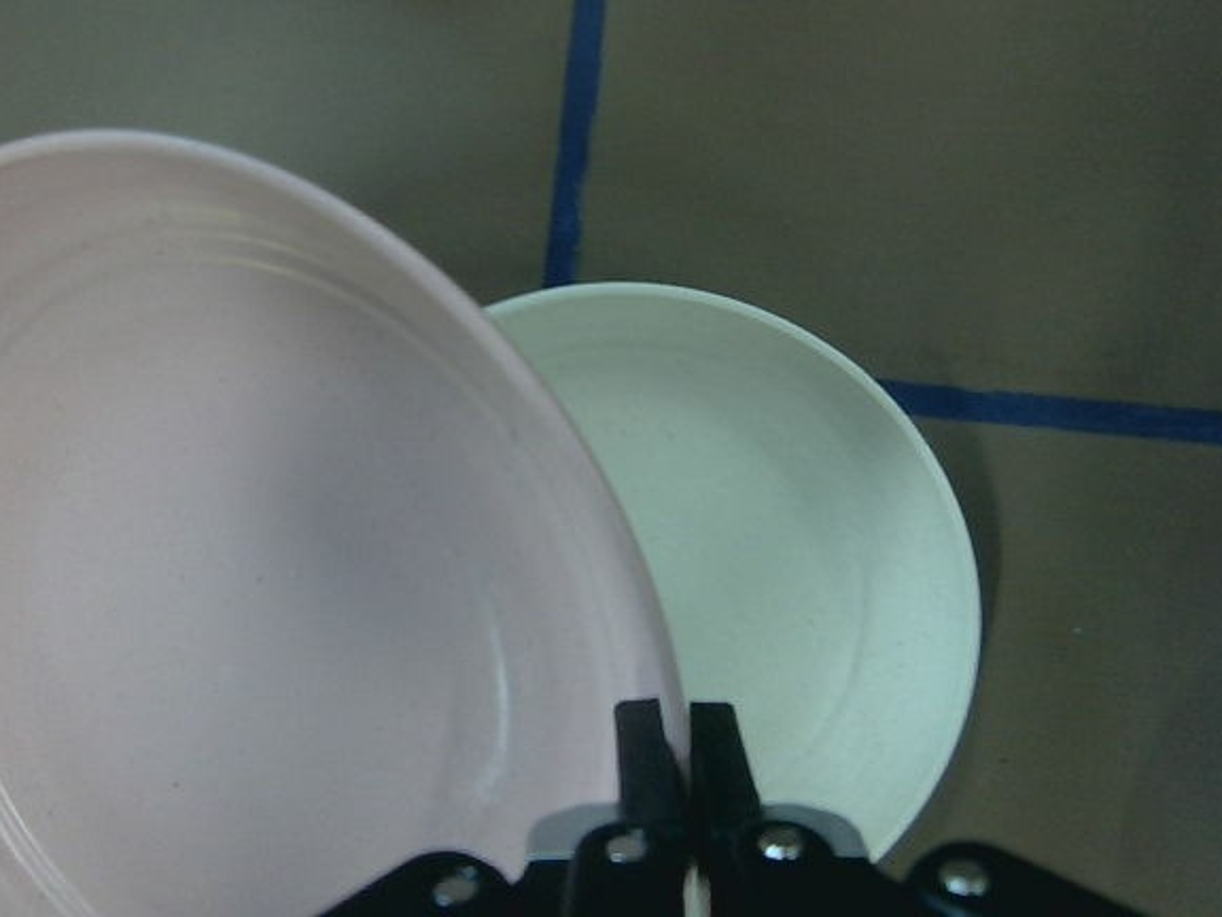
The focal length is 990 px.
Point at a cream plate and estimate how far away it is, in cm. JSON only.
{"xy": [792, 508], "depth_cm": 29.3}
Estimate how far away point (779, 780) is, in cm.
30.9
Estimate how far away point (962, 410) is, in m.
0.30
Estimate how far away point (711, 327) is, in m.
0.28
